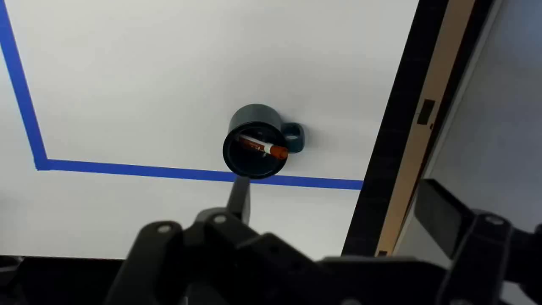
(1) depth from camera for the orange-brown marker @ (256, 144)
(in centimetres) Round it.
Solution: Approx. 50 centimetres.
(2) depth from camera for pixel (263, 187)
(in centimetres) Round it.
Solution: Approx. 63 centimetres.
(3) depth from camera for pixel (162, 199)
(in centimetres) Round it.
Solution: Approx. 64 centimetres.
